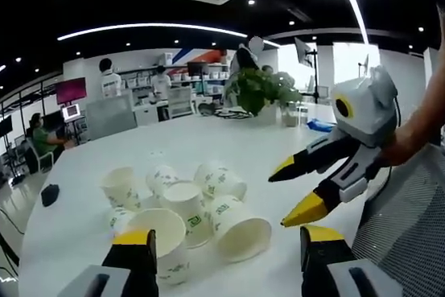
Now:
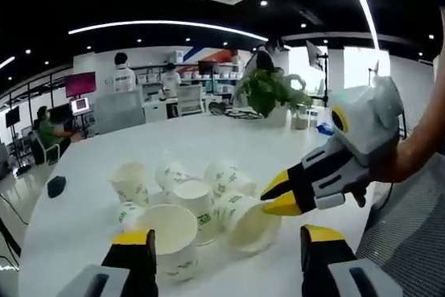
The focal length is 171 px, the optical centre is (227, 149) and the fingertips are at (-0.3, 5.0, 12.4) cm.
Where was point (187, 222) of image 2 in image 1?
[175, 225]
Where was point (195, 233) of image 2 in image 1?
[182, 236]
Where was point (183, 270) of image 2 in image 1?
[175, 274]
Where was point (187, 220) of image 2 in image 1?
[175, 223]
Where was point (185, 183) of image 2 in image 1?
[174, 186]
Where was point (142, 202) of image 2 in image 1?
[132, 207]
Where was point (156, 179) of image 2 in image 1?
[146, 183]
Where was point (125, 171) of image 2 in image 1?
[116, 177]
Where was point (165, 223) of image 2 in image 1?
[154, 227]
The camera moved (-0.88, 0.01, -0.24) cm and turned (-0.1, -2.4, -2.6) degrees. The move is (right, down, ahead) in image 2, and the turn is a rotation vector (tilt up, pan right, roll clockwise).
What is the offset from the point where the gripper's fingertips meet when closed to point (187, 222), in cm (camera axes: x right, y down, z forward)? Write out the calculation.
In image 1: (175, 225)
Lens distortion: too large to triangulate
Depth ~ 16.5 cm
Right of the camera ~ -4.1 cm
Down from the camera ~ 7.7 cm
Offset = (right, down, depth) - fingertips = (-4.1, 7.7, 16.5) - (-0.3, 5.0, 12.4) = (-3.8, 2.7, 4.1) cm
Is that point where the fingertips would close? no
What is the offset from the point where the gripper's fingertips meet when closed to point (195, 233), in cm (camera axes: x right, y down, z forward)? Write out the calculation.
In image 1: (182, 236)
Lens distortion: too large to triangulate
Depth ~ 15.2 cm
Right of the camera ~ -3.2 cm
Down from the camera ~ 8.2 cm
Offset = (right, down, depth) - fingertips = (-3.2, 8.2, 15.2) - (-0.3, 5.0, 12.4) = (-2.9, 3.2, 2.8) cm
Is that point where the fingertips would close? no
